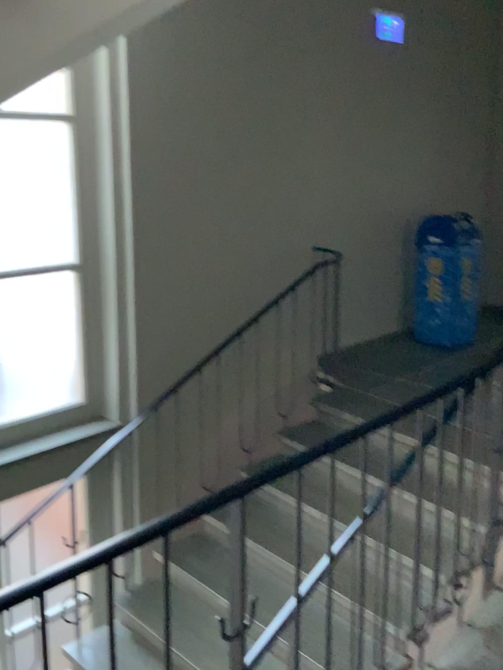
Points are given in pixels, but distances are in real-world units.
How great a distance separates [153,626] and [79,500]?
85 cm

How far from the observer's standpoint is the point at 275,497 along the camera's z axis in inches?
186

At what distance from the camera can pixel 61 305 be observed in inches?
180

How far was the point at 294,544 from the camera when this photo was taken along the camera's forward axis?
14.3 feet

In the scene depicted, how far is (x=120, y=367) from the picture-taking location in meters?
4.82

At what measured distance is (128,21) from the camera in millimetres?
2230

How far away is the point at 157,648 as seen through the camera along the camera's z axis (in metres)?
4.16

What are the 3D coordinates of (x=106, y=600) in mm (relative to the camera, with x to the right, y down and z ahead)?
(-808, 1474, 4477)

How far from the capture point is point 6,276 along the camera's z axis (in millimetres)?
4256

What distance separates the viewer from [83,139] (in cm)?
447

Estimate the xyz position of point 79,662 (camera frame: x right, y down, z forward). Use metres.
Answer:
(-0.92, 1.76, 4.35)

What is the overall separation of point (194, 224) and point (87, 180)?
72 centimetres

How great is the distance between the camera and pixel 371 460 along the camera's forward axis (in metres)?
4.65

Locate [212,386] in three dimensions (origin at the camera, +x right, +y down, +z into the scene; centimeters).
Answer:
(-24, 32, 488)
